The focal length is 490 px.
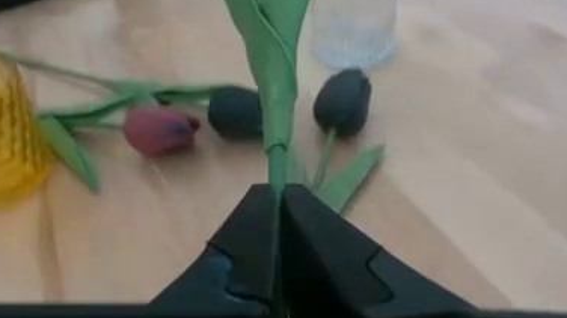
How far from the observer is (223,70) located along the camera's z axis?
0.377 m

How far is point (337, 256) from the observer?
7.3cm

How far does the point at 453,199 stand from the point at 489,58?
0.453 feet

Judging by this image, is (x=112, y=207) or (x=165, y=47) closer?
(x=112, y=207)

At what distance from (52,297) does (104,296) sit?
0.029 meters

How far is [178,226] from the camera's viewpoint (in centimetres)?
27.1

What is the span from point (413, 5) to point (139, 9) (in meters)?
0.262

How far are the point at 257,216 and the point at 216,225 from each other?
18.7 centimetres

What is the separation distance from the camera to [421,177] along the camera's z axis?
280 millimetres

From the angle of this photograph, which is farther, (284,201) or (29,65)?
(29,65)

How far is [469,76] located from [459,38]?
49mm

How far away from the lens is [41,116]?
32.7cm

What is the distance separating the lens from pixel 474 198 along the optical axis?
0.267 metres

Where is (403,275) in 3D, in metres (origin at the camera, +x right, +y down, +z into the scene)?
(0.016, 0.016, 0.069)

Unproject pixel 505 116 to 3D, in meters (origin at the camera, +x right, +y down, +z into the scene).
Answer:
(0.134, -0.026, 0.309)

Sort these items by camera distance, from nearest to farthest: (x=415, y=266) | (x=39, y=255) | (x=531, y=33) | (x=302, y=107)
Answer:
(x=415, y=266), (x=39, y=255), (x=302, y=107), (x=531, y=33)

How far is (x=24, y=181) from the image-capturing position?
0.960 ft

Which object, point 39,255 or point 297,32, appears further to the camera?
point 39,255

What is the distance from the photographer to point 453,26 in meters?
0.389

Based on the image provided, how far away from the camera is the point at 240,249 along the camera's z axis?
0.073 meters

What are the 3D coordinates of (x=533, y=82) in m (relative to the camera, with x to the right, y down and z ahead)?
(0.161, -0.051, 0.329)

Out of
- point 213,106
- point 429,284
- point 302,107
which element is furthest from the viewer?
point 302,107

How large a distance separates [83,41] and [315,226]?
42.0 centimetres
